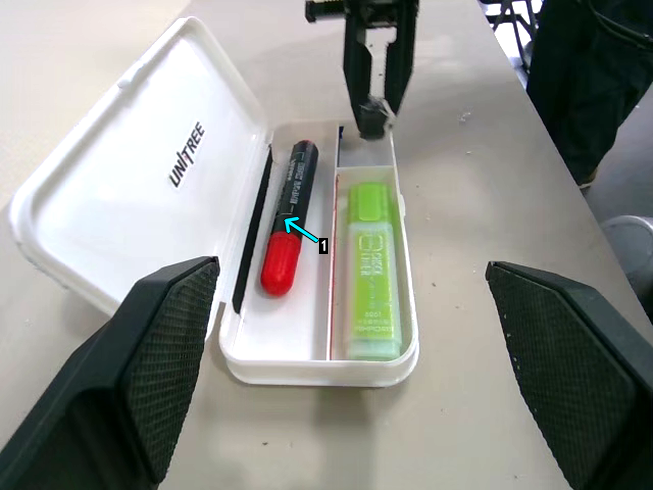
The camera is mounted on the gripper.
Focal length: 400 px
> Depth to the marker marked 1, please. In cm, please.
21.9cm.
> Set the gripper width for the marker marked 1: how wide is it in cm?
1.7cm.
